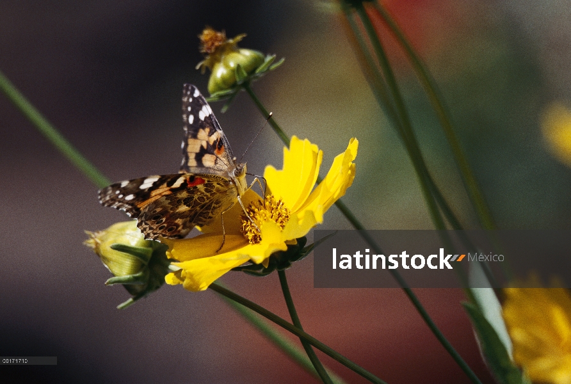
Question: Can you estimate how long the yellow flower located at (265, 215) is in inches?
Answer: Approx. 1.9 in.

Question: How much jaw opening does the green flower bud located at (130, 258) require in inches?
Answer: Approx. 0.5 in.

